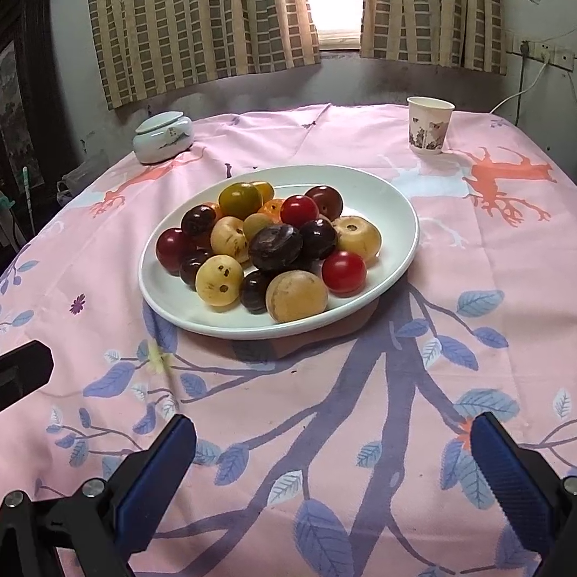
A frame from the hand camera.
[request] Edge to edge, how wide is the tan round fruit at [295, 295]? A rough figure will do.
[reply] The real width of the tan round fruit at [295, 295] is roughly 4 cm.
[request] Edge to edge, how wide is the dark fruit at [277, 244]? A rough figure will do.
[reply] The real width of the dark fruit at [277, 244] is roughly 4 cm.
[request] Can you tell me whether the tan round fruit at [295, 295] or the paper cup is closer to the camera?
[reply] Of the two, the tan round fruit at [295, 295] and the paper cup, the one nearest the camera is the tan round fruit.
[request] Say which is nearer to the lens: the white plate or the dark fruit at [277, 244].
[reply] Measured from the camera, the closer of the white plate and the dark fruit at [277, 244] is the dark fruit.
